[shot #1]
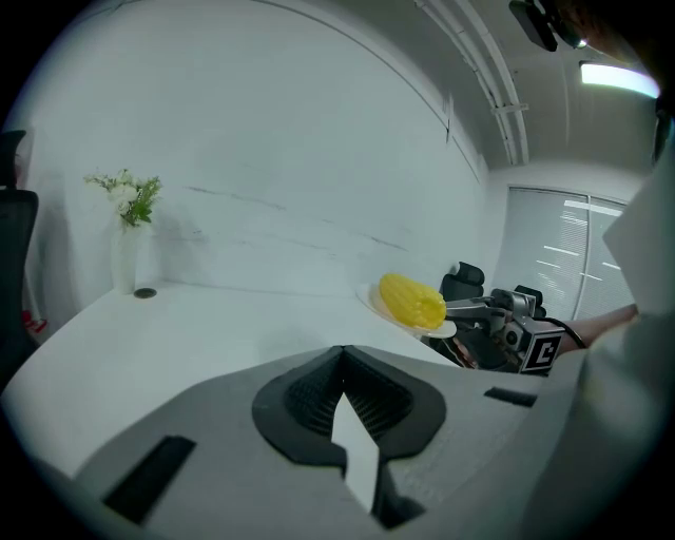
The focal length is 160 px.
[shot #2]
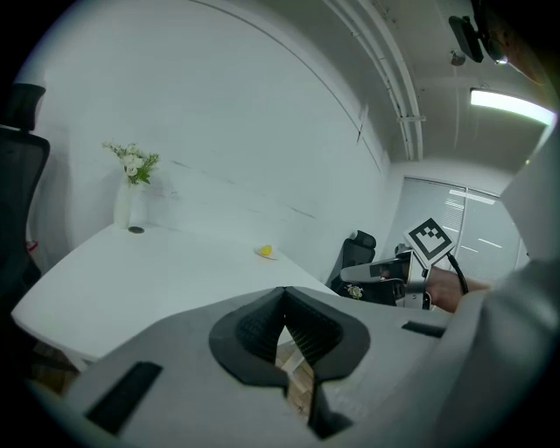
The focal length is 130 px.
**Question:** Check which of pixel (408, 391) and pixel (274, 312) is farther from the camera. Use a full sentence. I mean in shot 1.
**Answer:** In terms of distance to the camera, between pixel (408, 391) and pixel (274, 312) the larger belongs to pixel (274, 312).

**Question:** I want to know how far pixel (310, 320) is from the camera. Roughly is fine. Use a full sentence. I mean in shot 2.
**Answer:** The distance between the lens and pixel (310, 320) is 3 inches.

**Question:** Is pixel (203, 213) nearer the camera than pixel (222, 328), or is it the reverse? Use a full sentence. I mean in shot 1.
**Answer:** In the comparison between pixel (203, 213) and pixel (222, 328), the closer to the camera is pixel (222, 328).

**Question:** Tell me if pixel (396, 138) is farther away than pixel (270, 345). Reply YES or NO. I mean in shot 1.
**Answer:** YES

